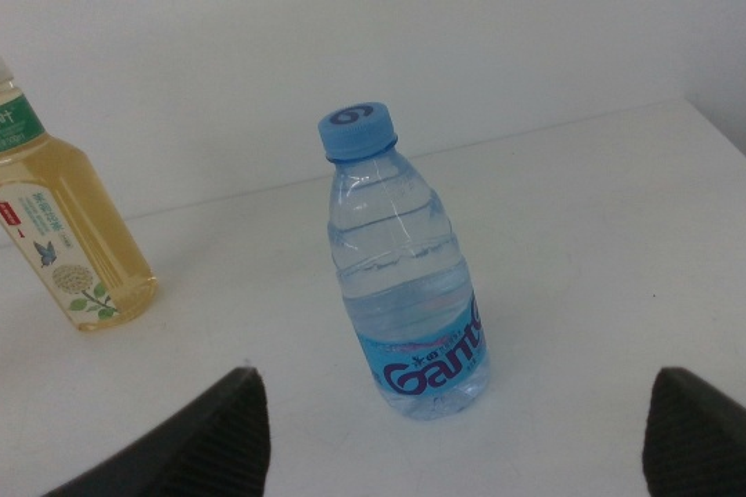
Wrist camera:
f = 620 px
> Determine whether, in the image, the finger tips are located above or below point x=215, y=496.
above
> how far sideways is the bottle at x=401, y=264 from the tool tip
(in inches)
0.6 inches to the left
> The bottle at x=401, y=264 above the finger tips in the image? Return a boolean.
true
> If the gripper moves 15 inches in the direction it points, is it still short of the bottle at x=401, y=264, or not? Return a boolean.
false
